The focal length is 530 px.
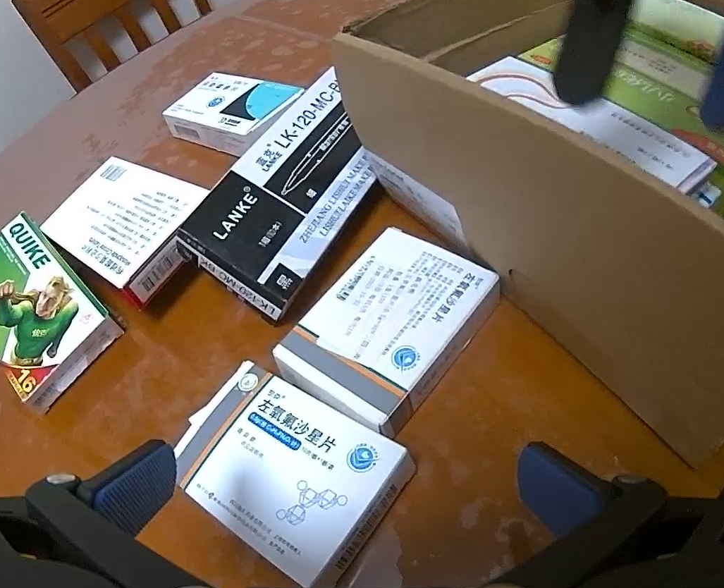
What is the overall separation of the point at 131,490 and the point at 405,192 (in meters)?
0.168

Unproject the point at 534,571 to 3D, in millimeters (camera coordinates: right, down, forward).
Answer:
(24, 38, 63)

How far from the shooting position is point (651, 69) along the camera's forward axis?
211 mm

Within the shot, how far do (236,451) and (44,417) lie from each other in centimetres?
13.5

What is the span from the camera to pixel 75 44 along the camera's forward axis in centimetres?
86.8

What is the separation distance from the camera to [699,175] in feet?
0.532

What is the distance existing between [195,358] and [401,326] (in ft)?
0.331

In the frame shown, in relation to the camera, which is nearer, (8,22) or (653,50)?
(653,50)

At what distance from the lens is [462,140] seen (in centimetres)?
15.9

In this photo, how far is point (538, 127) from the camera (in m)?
0.125

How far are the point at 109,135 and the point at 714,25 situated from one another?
1.568 ft

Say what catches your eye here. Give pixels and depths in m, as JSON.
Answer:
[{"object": "wooden table", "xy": [157, 369], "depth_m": 0.238}, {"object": "green QUIKE box", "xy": [37, 312], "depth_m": 0.243}, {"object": "black LANKE box", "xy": [284, 199], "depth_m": 0.237}, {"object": "open cardboard box", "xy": [601, 242], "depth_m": 0.131}]

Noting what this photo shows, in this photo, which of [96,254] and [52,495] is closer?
[52,495]

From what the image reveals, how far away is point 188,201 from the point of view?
0.260 metres

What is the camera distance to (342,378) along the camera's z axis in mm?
191

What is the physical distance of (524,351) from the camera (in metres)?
0.200

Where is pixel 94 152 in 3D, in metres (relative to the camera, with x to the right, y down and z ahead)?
(-0.238, -0.129, 0.417)

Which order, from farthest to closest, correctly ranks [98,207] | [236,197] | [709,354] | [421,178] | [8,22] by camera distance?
1. [8,22]
2. [98,207]
3. [236,197]
4. [421,178]
5. [709,354]
